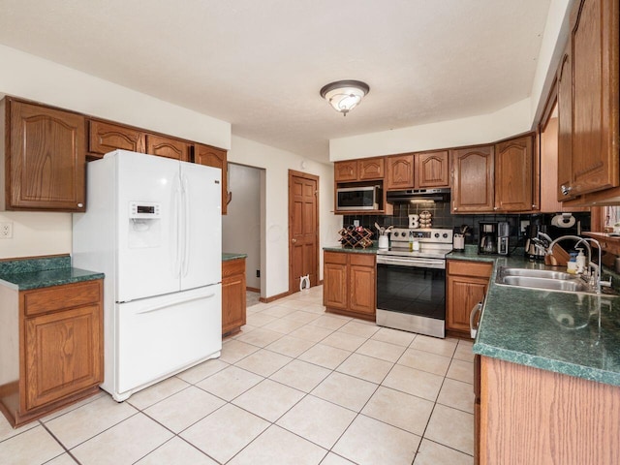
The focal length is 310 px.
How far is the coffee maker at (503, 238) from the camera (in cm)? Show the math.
Endpoints: (503, 221), (503, 255)
Physical size ≈ 36.1 cm
Size in pixels = 255 − 221 = 34 px
Depth = focal length × physical size ÷ size in pixels = 310 × 36.1 ÷ 34 = 329.1 cm
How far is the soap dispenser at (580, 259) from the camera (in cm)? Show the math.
Endpoints: (581, 248), (580, 273)
Physical size ≈ 17.3 cm
Size in pixels = √((581 − 580)² + (273 − 248)²) = 25 px
Depth = focal length × physical size ÷ size in pixels = 310 × 17.3 ÷ 25 = 214.5 cm
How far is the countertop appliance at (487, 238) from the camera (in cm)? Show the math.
Endpoints: (488, 222), (487, 254)
Physical size ≈ 35.8 cm
Size in pixels = √((488 − 487)² + (254 − 222)²) = 32 px
Depth = focal length × physical size ÷ size in pixels = 310 × 35.8 ÷ 32 = 346.8 cm
